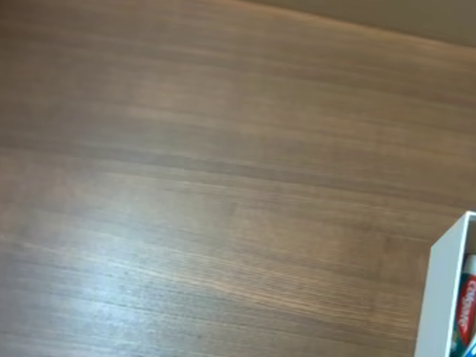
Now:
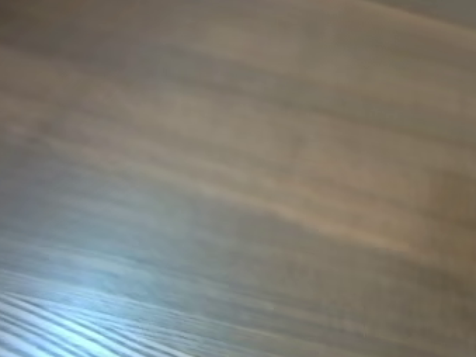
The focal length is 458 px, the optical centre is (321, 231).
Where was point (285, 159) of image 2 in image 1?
[218, 232]
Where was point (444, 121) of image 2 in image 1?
[360, 162]
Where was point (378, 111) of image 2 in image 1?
[299, 161]
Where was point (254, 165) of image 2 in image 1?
[192, 242]
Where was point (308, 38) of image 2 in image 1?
[235, 78]
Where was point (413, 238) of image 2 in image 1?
[322, 296]
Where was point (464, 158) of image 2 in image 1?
[374, 203]
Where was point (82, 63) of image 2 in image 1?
[34, 151]
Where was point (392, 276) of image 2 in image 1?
[303, 334]
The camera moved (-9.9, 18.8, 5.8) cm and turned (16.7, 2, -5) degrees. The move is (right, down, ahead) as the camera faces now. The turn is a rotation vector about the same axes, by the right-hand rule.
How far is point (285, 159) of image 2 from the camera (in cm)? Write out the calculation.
Match in image 1: (218, 232)
Lens distortion: small
With the camera's turn undone = (218, 232) rotated by (-16.7, -2, 5) degrees = (191, 360)
Parallax in y = 360 − 159 = 201 px
Pixels from centre = 360 − 231 = 129 px
Depth = (focal length × move down − pixels from centre × move ahead) / parallax = (458 × 18.8 − 129 × 5.8) / 201 = (8610.4 − 748.2) / 201 = 7862.2 / 201 = 39.1 cm
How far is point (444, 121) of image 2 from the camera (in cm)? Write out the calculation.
Match in image 1: (360, 162)
Lens distortion: small
With the camera's turn undone = (360, 162) rotated by (-16.7, -2, 5) degrees = (344, 299)
Parallax in y = 299 − 121 = 178 px
Pixels from centre = 299 − 231 = 68 px
Depth = (focal length × move down − pixels from centre × move ahead) / parallax = (458 × 18.8 − 68 × 5.8) / 178 = (8610.4 − 394.4) / 178 = 8216 / 178 = 46.2 cm
